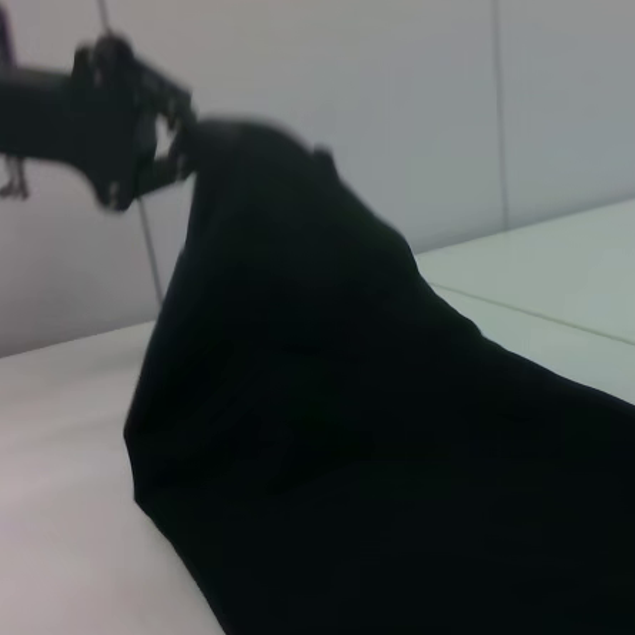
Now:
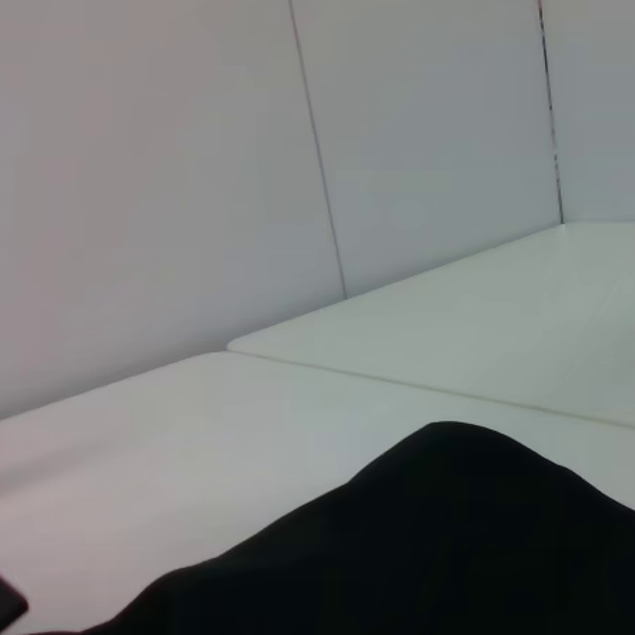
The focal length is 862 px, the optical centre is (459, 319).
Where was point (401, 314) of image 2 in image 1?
[563, 251]
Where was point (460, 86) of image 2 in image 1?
out of view
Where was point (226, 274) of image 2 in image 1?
[392, 194]
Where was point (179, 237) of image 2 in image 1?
[351, 153]
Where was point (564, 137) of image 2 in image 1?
out of view
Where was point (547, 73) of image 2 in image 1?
out of view
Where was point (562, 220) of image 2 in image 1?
out of view
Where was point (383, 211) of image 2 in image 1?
[553, 143]
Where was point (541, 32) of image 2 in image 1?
out of view
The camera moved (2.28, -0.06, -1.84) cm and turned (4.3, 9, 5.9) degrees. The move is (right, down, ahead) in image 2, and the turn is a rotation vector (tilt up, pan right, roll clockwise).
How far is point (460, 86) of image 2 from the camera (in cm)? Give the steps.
In image 1: out of view, so can't triangulate
Depth ~ 108.2 cm
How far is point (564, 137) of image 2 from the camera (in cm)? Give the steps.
In image 1: out of view, so can't triangulate
Depth ~ 120.8 cm
